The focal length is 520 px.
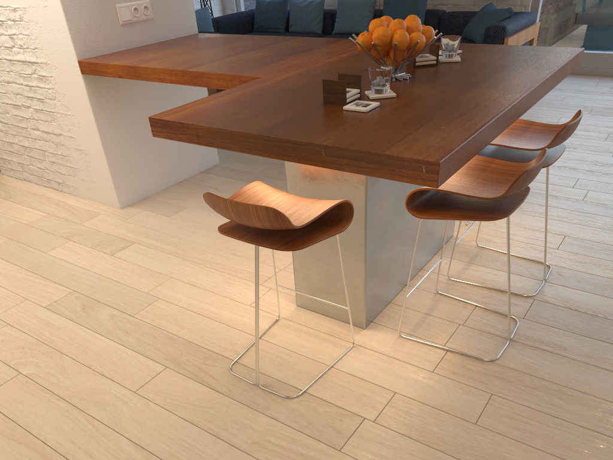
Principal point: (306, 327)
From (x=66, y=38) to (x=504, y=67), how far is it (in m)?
2.38

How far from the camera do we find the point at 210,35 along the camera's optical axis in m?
3.53

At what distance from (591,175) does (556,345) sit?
1.99 m

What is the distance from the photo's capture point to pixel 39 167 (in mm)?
3869

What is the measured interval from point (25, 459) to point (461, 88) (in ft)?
6.82

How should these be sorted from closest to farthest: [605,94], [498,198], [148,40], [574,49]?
[498,198]
[574,49]
[148,40]
[605,94]

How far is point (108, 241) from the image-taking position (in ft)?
10.4

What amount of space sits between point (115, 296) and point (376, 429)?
1.56 metres

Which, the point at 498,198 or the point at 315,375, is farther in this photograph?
the point at 315,375

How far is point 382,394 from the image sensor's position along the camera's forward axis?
1.98 m

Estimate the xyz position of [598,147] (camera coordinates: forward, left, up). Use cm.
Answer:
(397, -223, 137)

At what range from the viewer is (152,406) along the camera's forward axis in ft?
6.57

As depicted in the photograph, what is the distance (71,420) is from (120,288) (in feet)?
3.06

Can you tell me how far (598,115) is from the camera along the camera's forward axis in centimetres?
459

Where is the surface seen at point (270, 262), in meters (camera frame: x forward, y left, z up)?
(2.85, 0.19, 0.36)

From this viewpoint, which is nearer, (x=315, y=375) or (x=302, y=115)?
(x=302, y=115)

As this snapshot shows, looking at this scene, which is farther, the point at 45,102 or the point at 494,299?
the point at 45,102

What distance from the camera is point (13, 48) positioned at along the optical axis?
129 inches

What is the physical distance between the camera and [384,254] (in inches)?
88.4

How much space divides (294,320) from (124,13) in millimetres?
2250

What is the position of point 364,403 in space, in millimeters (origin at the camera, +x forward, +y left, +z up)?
(1950, -218, -286)

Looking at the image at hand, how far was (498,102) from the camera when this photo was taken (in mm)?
1786

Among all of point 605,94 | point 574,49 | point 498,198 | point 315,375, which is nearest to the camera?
point 498,198
